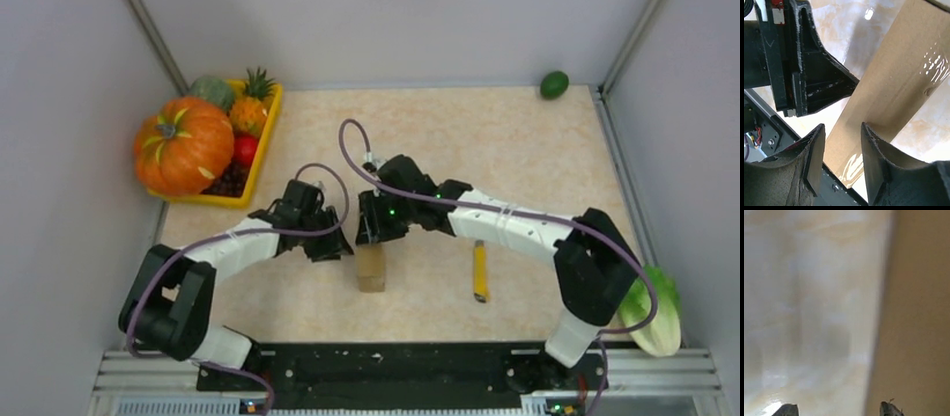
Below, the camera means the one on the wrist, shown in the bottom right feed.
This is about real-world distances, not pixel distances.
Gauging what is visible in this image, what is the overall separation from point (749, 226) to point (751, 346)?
0.139ft

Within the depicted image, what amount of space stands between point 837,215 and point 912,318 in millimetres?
45

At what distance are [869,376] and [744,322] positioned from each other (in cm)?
6.8

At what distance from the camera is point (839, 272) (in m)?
0.152

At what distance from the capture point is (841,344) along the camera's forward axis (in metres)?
0.167

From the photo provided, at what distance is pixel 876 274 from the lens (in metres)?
0.162

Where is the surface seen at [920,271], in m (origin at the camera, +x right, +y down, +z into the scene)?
(0.026, -0.014, 0.145)

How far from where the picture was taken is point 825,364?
16.6 centimetres

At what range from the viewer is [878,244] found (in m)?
0.156

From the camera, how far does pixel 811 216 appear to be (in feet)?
0.452

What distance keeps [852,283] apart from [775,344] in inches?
1.46

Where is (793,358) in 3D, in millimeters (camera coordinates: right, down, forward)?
(-21, 18, 157)

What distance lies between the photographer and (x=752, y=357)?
14.7 cm

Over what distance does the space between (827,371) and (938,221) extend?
74 mm

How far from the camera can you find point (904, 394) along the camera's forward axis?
16.0cm

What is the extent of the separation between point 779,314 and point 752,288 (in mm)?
15

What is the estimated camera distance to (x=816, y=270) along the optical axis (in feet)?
0.482

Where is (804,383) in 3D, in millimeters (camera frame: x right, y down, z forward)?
(-18, 29, 165)
